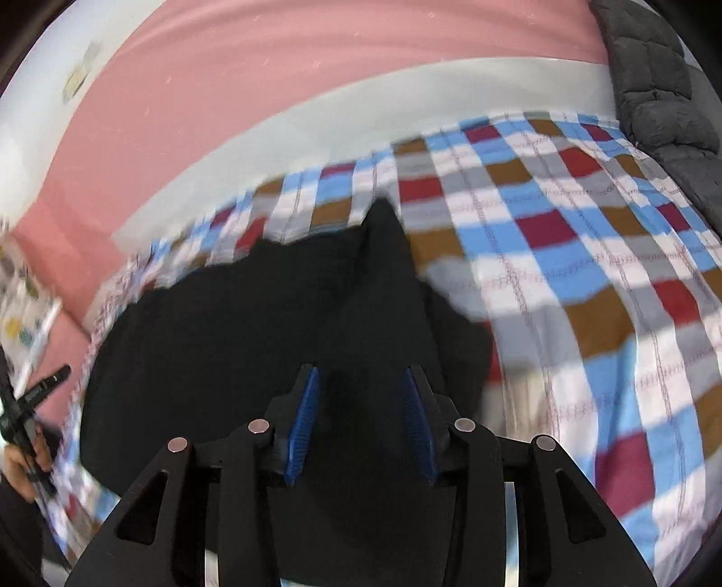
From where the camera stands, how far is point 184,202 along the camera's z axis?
62.5cm

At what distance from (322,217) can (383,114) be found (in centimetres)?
26.9

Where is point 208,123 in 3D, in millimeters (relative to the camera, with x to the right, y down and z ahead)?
(-343, -410, 468)

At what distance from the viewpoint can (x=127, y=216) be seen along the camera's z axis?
0.64 m

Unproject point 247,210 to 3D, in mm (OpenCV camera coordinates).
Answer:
(-238, -198, 538)

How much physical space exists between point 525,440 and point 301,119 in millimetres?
630

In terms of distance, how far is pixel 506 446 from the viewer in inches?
2.67

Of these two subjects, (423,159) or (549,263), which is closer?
(549,263)

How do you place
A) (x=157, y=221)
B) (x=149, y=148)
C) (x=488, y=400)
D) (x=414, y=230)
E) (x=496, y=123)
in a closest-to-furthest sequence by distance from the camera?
1. (x=488, y=400)
2. (x=414, y=230)
3. (x=496, y=123)
4. (x=149, y=148)
5. (x=157, y=221)

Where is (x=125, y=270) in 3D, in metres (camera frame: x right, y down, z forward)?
(-0.774, -0.108, 0.677)

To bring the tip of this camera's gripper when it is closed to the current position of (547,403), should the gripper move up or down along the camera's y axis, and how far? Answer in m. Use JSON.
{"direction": "down", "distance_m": 0.042}

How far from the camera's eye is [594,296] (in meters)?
0.20

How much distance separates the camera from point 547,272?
249 mm

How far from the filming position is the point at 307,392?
95 mm

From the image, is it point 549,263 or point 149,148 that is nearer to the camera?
point 549,263

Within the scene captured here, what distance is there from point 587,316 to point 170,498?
12.13 inches

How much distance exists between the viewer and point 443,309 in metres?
0.22

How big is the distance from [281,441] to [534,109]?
69.9cm

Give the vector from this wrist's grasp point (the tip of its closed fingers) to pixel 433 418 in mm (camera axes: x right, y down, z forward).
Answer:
(22, -1, -50)

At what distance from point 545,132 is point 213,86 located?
0.70m

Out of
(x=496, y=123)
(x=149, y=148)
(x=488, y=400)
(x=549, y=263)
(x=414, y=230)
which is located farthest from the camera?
(x=149, y=148)

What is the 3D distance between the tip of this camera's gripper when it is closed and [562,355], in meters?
0.19

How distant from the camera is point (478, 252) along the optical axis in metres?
0.30

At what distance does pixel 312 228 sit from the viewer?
427 mm

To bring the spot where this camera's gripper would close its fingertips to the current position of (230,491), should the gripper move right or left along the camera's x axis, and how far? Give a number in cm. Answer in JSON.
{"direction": "left", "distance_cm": 3.0}

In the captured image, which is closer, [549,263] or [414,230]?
[549,263]

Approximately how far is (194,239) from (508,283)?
658 millimetres
